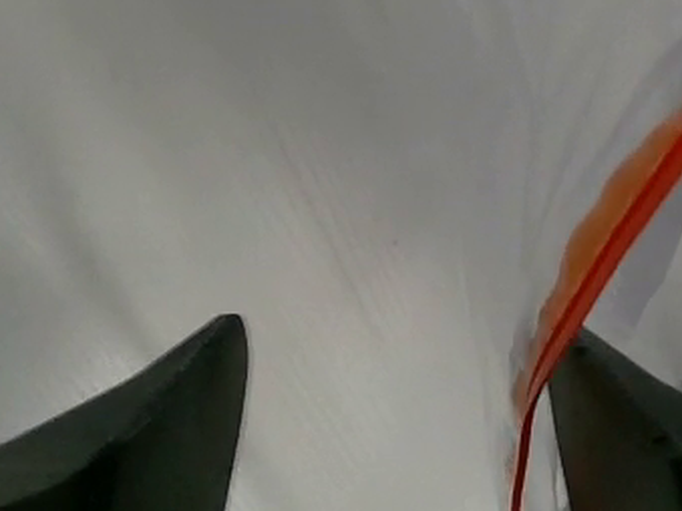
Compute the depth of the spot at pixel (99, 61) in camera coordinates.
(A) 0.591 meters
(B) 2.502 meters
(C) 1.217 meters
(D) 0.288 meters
D
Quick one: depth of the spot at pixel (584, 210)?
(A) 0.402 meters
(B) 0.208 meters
A
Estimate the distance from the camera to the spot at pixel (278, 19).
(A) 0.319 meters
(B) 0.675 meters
A
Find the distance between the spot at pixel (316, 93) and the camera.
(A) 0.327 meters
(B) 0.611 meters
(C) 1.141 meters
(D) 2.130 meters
A
